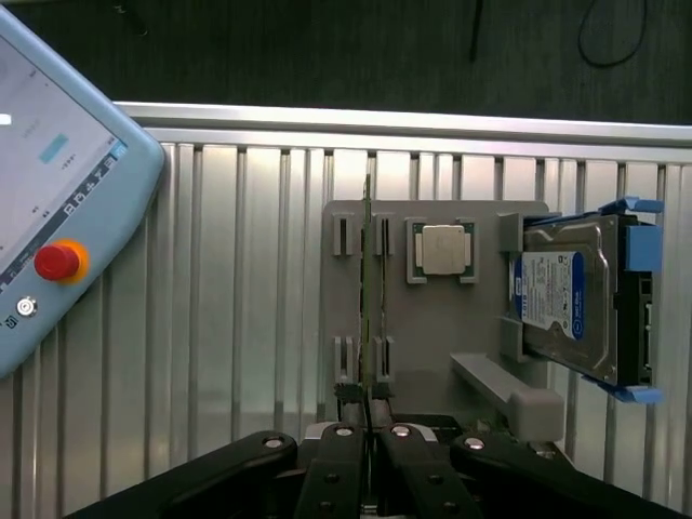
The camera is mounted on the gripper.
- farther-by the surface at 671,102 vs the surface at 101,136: 95.2 cm.
